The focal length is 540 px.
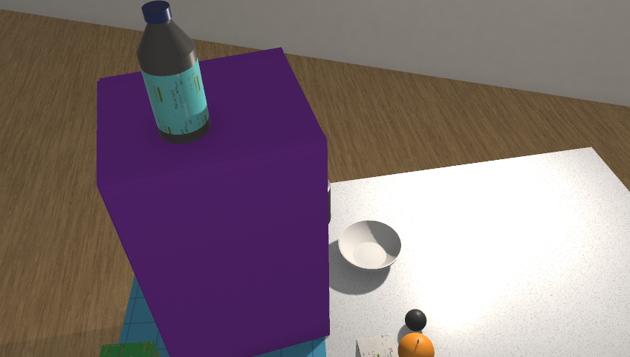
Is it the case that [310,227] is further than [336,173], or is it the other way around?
[336,173]

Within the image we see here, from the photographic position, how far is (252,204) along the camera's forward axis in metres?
0.71

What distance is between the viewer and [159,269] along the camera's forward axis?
0.74 meters

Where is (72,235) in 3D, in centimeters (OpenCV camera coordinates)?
(-108.5, 25.4, 239.5)

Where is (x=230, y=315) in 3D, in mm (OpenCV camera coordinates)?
(-136, 221, 861)

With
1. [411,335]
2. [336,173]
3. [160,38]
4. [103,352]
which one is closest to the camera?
[160,38]

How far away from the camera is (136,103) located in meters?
0.74

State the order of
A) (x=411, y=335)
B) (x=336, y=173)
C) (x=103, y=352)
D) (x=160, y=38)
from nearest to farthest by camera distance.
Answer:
1. (x=160, y=38)
2. (x=103, y=352)
3. (x=411, y=335)
4. (x=336, y=173)

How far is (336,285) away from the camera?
107.3 centimetres

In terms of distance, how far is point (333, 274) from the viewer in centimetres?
109.3

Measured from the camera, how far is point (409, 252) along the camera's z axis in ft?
3.70

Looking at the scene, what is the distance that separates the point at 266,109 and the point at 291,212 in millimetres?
145

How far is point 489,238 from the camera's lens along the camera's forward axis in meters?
1.15

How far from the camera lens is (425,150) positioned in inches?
108.33

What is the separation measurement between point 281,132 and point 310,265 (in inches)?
9.71

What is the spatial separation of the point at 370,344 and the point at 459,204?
463 mm

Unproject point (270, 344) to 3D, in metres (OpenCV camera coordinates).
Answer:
(-0.079, 0.296, 0.955)

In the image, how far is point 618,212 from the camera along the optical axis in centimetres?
119.5

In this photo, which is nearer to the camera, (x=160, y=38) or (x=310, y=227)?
(x=160, y=38)

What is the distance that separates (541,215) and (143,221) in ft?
2.92

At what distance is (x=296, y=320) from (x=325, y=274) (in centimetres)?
12.5

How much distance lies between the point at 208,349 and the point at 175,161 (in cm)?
40.5
